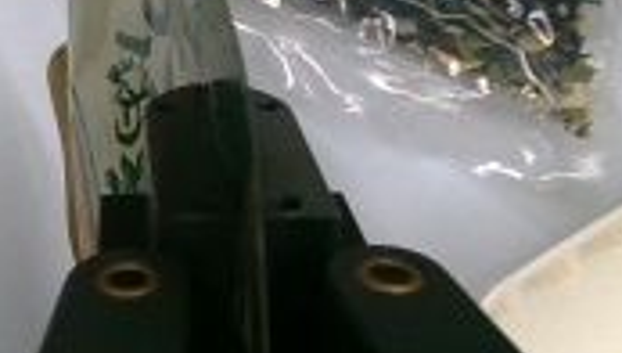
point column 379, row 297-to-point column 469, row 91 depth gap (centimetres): 21.3
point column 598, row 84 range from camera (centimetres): 30.2
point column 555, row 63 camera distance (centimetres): 29.3
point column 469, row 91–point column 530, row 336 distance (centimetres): 8.2
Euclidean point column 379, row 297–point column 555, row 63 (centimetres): 23.9
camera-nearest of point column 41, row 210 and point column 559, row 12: point column 41, row 210
